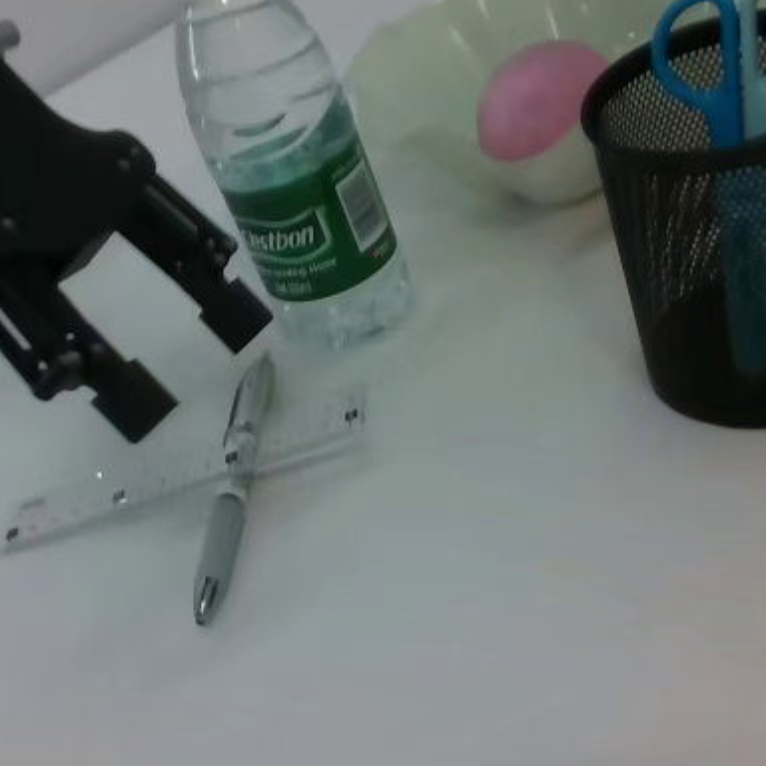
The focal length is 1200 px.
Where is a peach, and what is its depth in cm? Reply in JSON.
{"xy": [541, 98], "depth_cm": 49.7}
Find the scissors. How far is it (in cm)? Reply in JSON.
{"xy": [733, 60], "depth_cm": 36.6}
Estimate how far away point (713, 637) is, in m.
0.329
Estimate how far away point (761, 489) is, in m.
0.363
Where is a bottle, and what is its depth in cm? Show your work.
Position in the image: (292, 182)
Opposite edges: (201, 156), (344, 93)
Apparent size = sqrt((344 - 201)^2 + (156 - 93)^2) = 156 px
Actual size: about 5.9 cm
Depth = focal length * actual size / apparent size = 1200 * 5.9 / 156 = 45.4 cm
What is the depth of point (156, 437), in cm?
49.9
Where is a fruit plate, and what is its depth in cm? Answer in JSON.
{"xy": [449, 32], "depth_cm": 61.6}
